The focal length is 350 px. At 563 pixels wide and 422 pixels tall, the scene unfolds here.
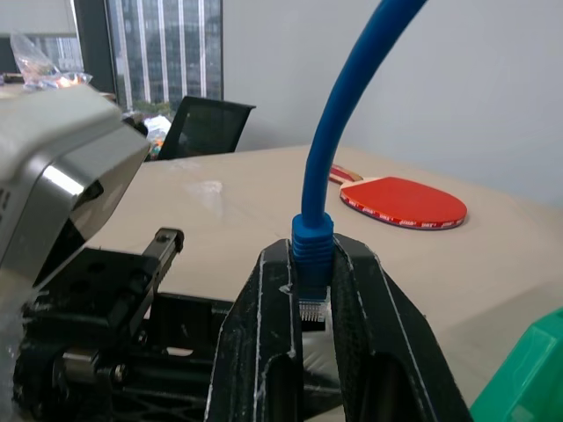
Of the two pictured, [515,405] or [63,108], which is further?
[515,405]

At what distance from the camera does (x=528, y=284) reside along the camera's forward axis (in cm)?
30.5

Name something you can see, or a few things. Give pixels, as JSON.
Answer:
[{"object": "blue cable", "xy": [339, 132]}]

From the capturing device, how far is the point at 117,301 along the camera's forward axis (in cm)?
11.4

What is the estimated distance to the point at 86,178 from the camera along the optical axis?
7.9 cm

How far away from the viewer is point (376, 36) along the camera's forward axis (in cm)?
6.2

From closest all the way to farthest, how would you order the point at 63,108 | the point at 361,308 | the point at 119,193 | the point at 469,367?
the point at 361,308 → the point at 63,108 → the point at 119,193 → the point at 469,367

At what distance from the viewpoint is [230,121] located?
0.970 metres

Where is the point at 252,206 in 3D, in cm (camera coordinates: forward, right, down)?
(45.2, -3.2, -0.6)

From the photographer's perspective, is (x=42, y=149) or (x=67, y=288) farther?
(x=67, y=288)

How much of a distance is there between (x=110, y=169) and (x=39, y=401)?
7.6 centimetres

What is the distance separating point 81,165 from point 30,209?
1.4 cm

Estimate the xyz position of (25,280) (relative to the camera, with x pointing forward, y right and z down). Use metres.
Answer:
(0.088, -0.065, 0.018)

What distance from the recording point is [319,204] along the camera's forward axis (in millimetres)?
79

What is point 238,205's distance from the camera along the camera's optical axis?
1.487 feet

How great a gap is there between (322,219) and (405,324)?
30mm

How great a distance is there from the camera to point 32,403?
102mm
